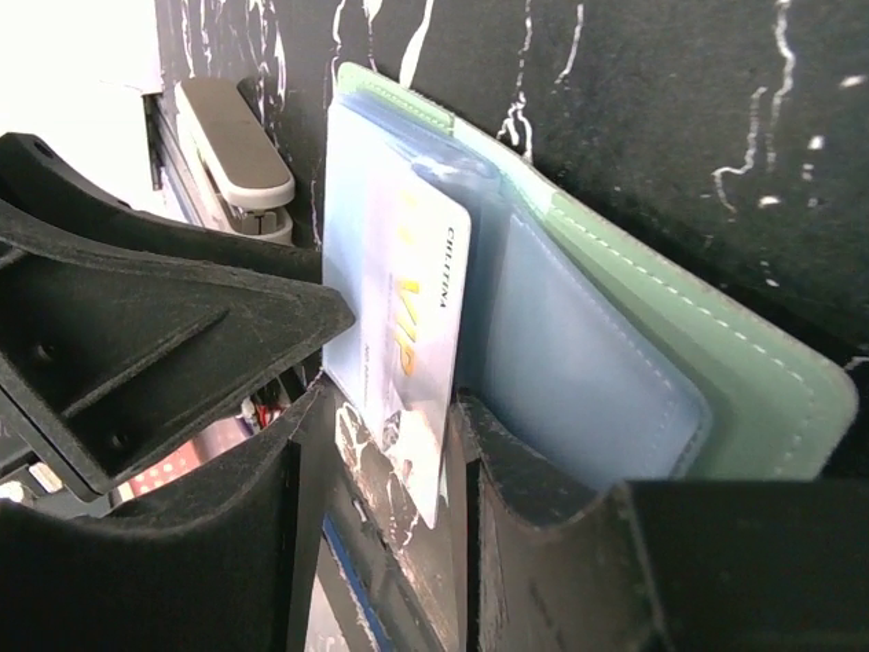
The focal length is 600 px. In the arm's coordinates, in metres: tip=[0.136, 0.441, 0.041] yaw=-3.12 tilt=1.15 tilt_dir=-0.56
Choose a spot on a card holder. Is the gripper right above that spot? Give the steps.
Card holder: at (778, 394)
Going straight down, the gripper lands at: (414, 391)
Offset right in the image ≈ 0.081 m
Offset up in the image ≈ 0.031 m
Image right, in the arm's axes = (cos(yaw), sin(yaw)) = (cos(-3.12), sin(-3.12)) = (-1.000, -0.022)
Image up, in the arm's axes = (-sin(yaw), cos(yaw)) = (0.022, -1.000)
Move = offset right · image right + offset up · image up = 0.081 · (-1.000, -0.022) + 0.031 · (0.022, -1.000) = (-0.080, -0.033) m
Goal = tip + move = (0.136, 0.441) + (-0.080, -0.033) = (0.056, 0.408) m
Length of the move = √((-0.080)² + (-0.033)²) = 0.087 m
Lined up (within 0.02 m)? 0.087 ≥ 0.02, so no
